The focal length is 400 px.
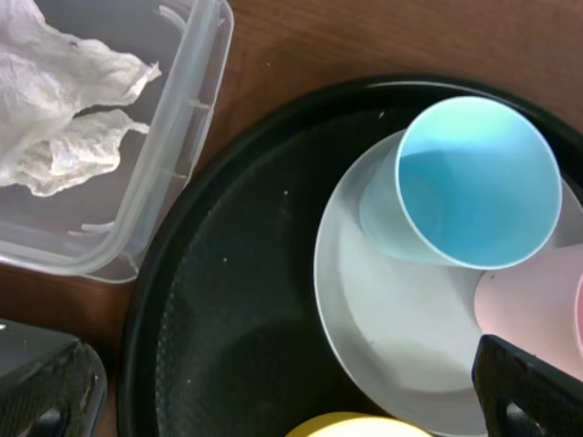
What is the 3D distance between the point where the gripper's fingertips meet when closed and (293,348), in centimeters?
14.7

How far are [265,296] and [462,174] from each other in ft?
0.44

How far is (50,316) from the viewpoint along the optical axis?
0.22m

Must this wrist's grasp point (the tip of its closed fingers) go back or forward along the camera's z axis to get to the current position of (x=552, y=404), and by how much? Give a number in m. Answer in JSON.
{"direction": "back", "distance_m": 0.026}

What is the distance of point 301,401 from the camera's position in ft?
0.76

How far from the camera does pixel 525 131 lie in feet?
0.59

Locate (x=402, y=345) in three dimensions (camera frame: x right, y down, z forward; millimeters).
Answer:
(69, 78, 244)

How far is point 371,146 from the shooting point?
263 mm

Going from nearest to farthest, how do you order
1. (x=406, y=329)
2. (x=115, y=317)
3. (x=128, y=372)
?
(x=128, y=372), (x=115, y=317), (x=406, y=329)

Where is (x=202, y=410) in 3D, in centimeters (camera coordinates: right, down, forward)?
(-5.1, 10.9, 22.1)

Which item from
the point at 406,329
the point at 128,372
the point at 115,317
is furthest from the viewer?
the point at 406,329

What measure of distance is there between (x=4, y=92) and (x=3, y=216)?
6.7cm

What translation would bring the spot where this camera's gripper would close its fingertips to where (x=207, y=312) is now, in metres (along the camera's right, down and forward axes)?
(-0.047, 0.021, 0.134)

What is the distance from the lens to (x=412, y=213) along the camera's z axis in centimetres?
25.6

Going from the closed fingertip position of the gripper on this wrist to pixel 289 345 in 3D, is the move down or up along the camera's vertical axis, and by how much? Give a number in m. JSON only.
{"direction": "down", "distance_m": 0.042}

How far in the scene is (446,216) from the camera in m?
0.24

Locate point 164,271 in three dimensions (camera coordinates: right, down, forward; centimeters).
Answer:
(-7.1, 3.0, 21.9)

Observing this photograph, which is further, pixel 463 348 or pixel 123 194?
pixel 463 348

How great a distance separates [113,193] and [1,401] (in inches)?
6.91

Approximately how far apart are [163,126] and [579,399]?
0.752ft

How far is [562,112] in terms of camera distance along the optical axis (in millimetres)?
298

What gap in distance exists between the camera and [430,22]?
0.29 m

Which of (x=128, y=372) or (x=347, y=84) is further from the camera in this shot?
(x=347, y=84)

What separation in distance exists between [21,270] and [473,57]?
13.04 inches

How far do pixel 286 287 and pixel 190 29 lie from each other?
6.81 inches

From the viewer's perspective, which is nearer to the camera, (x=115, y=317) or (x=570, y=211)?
(x=115, y=317)

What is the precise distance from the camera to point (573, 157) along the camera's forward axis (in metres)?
0.27
